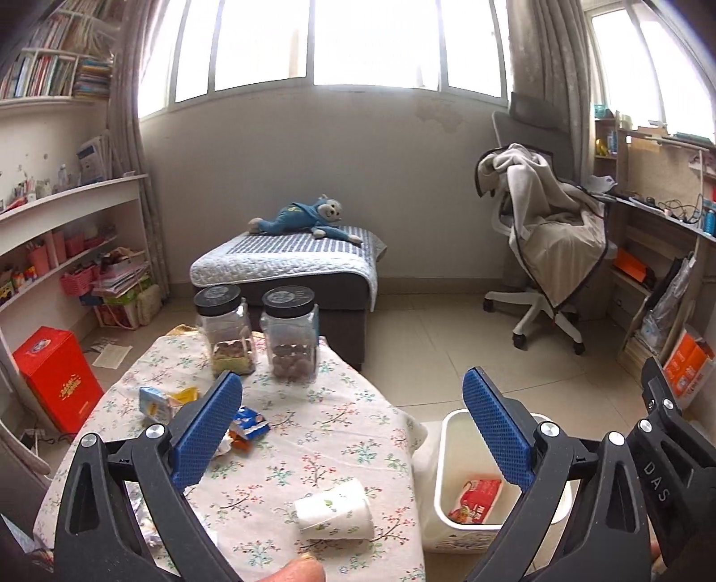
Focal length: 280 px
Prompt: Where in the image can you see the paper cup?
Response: (334, 511)

